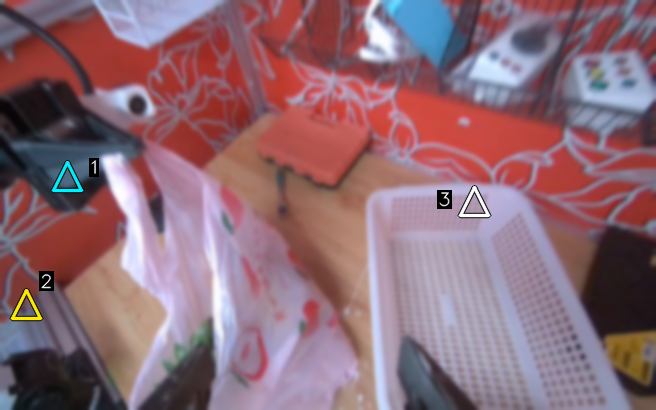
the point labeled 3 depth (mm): 516
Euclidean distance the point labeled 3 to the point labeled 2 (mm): 991
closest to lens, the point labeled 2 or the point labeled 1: point labeled 1
